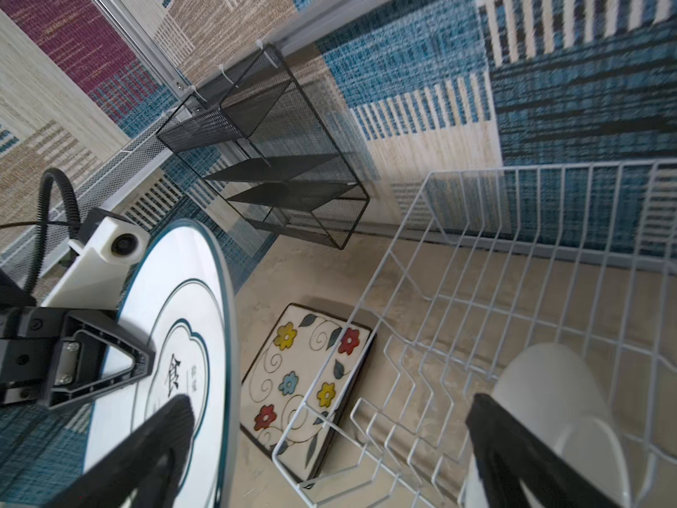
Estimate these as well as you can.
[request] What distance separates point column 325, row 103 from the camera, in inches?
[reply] About 19.6 inches.
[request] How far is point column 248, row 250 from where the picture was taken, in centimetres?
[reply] Close to 87.5 centimetres.
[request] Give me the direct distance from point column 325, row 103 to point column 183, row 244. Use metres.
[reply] approx 0.403 metres
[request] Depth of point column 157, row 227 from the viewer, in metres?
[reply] Maybe 0.693 metres.
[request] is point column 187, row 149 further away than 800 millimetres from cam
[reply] nope
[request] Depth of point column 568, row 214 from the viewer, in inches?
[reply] It's about 16.0 inches away.
